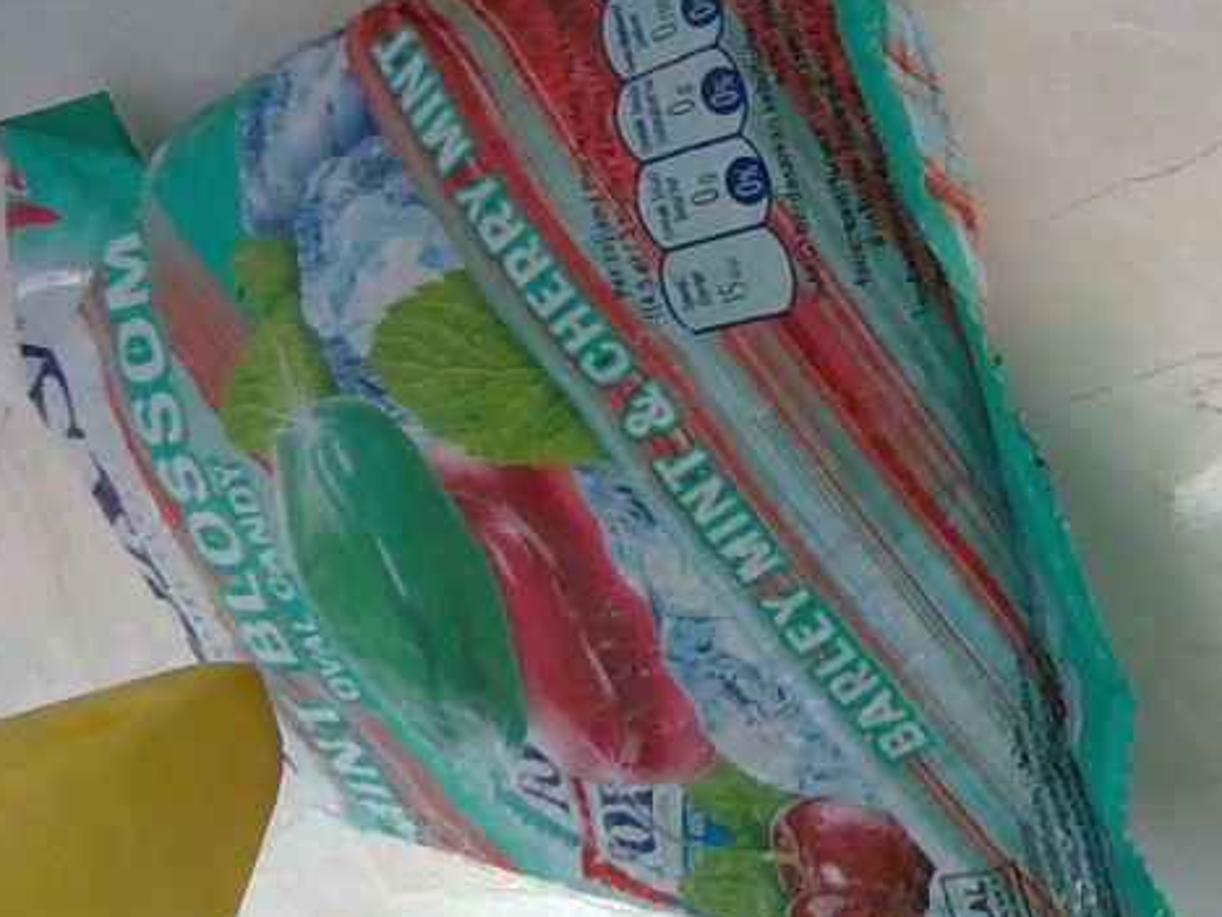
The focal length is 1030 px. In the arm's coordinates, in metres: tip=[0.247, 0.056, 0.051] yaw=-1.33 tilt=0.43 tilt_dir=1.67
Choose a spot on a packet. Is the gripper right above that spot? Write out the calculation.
Packet: pixel (526, 382)
Spot straight below the gripper: (830, 636)
Offset right in the picture ≈ -0.031 m
Offset up in the picture ≈ 0.023 m
Picture right, in the arm's axes = (cos(yaw), sin(yaw)) = (cos(-1.33), sin(-1.33)) = (0.238, -0.971)
Picture up, in the arm's axes = (-sin(yaw), cos(yaw)) = (0.971, 0.238)
Move = offset right · picture right + offset up · picture up = -0.031 · (0.238, -0.971) + 0.023 · (0.971, 0.238) = (0.015, 0.036) m
Target = tip + move = (0.247, 0.056) + (0.015, 0.036) = (0.262, 0.092) m
Distance to move = √(0.015² + 0.036²) = 0.039 m
Lined up (within 0.02 m)? 0.039 ≥ 0.02, so no
